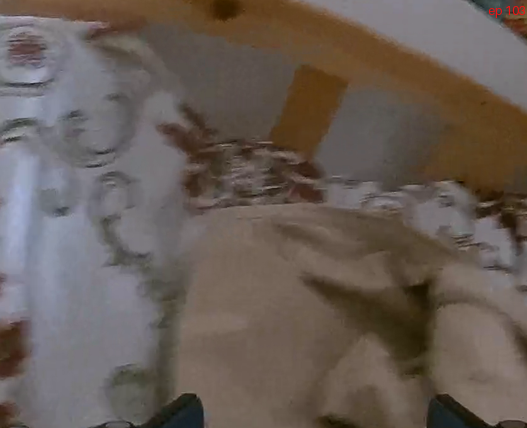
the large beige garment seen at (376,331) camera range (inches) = 10
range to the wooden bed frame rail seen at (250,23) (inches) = 15
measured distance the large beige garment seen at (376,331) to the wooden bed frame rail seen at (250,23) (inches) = 11
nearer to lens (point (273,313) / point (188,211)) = point (273,313)
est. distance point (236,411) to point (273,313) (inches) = 3
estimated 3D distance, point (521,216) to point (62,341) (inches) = 18
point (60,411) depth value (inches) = 7
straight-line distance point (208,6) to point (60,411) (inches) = 12
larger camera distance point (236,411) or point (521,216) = point (521,216)
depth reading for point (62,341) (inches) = 8
